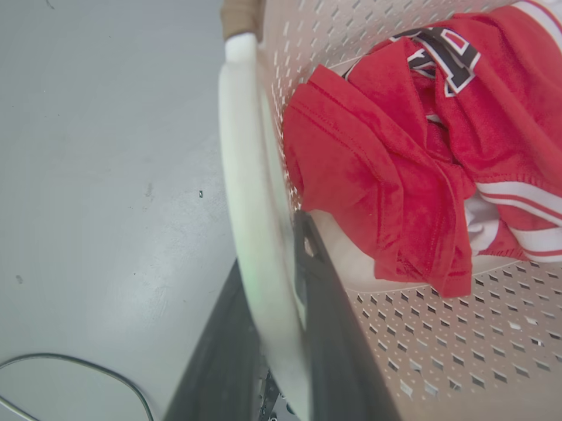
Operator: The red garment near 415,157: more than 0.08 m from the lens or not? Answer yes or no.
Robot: Yes
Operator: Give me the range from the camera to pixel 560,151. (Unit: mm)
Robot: It's 152 mm away.
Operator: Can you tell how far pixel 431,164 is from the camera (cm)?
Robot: It's about 18 cm away.
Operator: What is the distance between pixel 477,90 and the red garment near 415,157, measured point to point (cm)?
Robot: Straight line: 6 cm.
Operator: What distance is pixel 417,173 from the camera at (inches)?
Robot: Roughly 7 in.
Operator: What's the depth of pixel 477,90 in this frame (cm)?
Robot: Depth: 17 cm.
